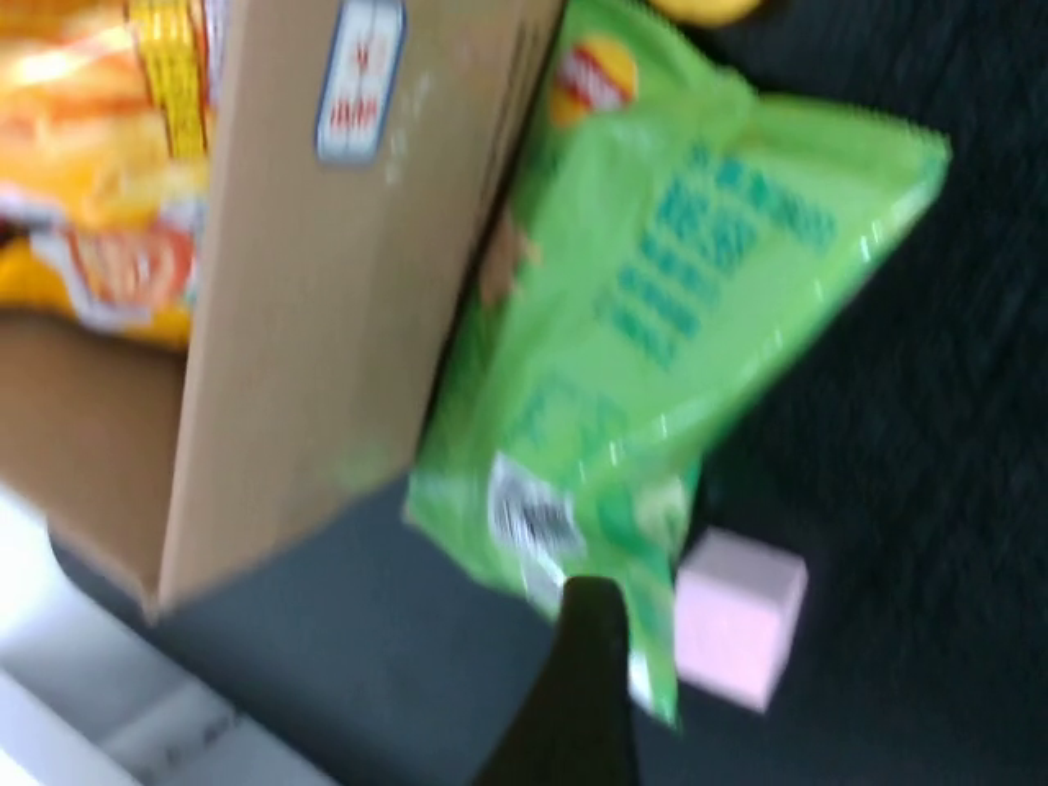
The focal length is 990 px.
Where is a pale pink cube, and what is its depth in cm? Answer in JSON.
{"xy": [740, 588], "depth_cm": 32.8}
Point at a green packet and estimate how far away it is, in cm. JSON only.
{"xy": [696, 220], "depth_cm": 28.0}
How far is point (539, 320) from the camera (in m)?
0.302
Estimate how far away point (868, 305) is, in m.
0.316
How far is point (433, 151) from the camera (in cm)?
29.0
